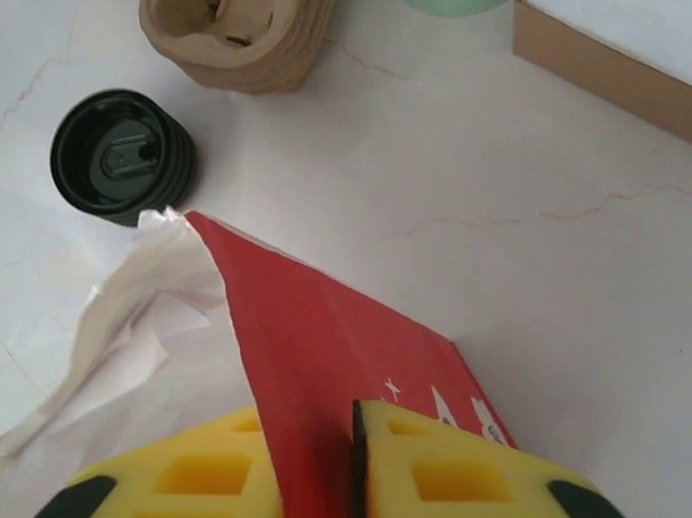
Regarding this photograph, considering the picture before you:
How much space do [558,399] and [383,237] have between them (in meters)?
0.138

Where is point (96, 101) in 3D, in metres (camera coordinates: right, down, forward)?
(-0.173, -0.109, 0.347)

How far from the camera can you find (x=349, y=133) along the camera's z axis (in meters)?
0.359

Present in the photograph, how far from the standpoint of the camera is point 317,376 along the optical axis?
8.4 cm

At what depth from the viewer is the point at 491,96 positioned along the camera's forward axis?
33.5cm

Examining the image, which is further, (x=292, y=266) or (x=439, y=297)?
(x=439, y=297)

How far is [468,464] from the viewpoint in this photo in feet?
0.234

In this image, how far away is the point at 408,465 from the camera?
6.9 centimetres

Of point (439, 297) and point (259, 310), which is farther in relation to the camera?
point (439, 297)

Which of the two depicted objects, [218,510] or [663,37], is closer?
[218,510]

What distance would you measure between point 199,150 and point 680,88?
0.308 meters

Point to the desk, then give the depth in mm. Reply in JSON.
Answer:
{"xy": [497, 183], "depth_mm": 325}

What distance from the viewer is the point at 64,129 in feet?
1.139

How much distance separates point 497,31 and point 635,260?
0.554 ft

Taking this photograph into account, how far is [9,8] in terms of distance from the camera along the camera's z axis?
48.1 centimetres

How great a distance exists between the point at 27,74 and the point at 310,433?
520mm

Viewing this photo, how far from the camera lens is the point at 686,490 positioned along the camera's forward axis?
0.905ft

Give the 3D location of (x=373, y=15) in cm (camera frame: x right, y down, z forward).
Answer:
(1.9, -17.6, 36.8)
